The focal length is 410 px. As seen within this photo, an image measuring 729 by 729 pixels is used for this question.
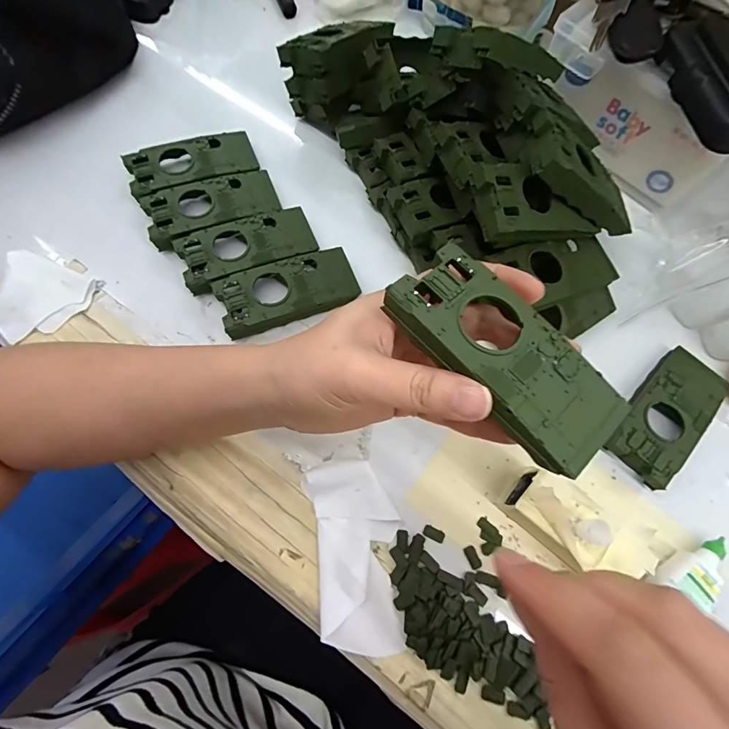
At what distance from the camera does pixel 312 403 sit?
188mm

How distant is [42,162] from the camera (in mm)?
391

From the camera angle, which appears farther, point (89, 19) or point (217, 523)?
point (89, 19)

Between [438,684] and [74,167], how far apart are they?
54.4cm

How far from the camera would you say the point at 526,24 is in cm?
38.6

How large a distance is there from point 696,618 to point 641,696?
28 millimetres

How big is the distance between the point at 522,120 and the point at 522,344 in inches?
7.22

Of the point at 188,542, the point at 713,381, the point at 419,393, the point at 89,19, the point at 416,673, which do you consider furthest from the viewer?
the point at 188,542

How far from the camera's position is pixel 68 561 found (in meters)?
0.337

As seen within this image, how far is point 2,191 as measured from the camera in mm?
388

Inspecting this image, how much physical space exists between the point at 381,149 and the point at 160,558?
61.7 cm

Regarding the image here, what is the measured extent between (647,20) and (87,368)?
1.451 ft

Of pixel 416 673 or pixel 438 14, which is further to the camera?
pixel 438 14

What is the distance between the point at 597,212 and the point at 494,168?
8.4 cm

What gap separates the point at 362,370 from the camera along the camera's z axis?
171 millimetres

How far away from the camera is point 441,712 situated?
0.241m

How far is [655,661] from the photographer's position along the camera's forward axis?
3.94 inches

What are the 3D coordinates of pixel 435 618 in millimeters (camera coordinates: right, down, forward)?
(43, 155, 248)

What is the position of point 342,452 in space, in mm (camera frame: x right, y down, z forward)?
(-16, 62, 288)

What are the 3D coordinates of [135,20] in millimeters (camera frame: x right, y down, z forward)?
(-228, -342, 404)

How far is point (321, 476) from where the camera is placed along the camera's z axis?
0.256 meters

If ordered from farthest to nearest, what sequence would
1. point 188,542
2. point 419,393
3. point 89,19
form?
point 188,542 → point 89,19 → point 419,393

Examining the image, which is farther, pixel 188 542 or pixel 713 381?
pixel 188 542
